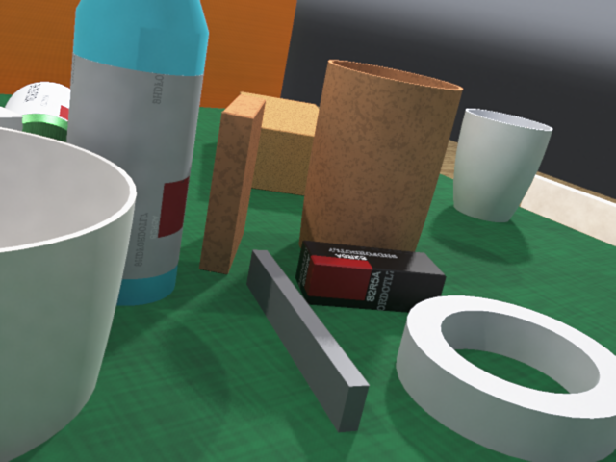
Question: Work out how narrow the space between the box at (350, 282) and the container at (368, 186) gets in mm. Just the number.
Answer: 12

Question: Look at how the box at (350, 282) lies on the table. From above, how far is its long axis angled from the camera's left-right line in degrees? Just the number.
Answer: 12

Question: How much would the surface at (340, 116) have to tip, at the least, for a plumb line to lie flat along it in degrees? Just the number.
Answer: 0

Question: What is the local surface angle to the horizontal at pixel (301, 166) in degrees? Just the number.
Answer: 90

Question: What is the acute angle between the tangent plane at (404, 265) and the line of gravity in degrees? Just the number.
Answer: 90

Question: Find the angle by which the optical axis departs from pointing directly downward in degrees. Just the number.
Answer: 71

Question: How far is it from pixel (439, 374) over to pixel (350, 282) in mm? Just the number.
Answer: 99

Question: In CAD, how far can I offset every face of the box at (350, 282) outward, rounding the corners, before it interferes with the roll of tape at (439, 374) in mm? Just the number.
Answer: 22

